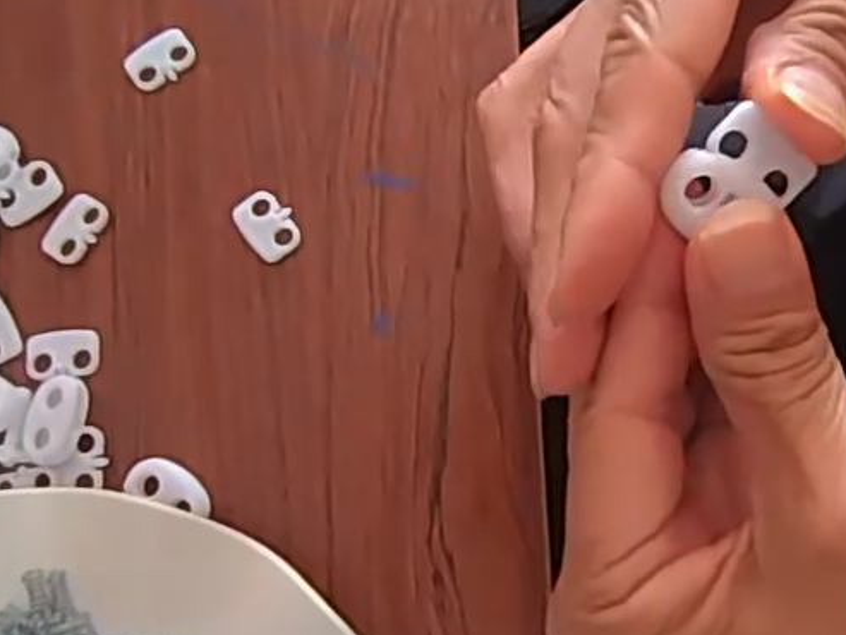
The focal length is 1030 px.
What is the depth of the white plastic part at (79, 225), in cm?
27.4
